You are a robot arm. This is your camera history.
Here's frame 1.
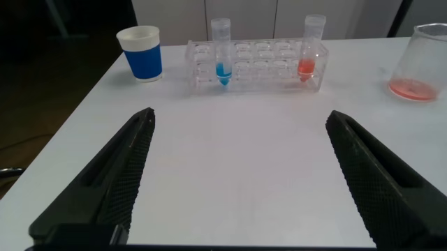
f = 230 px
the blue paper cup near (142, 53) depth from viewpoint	16.5 inches
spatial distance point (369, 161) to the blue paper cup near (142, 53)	16.4 inches
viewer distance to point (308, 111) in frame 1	14.6 inches
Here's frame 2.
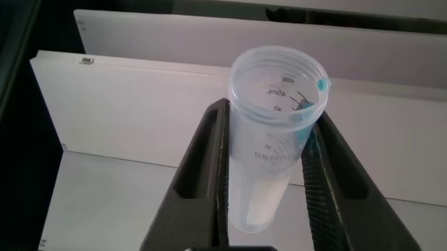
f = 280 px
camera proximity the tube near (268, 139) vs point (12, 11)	The tube near (268, 139)
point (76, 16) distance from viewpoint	44.8 inches
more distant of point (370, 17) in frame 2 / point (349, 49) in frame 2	Point (370, 17) in frame 2
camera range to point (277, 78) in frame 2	4.2 inches
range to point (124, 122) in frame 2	42.4 inches
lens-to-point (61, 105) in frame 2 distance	43.4 inches
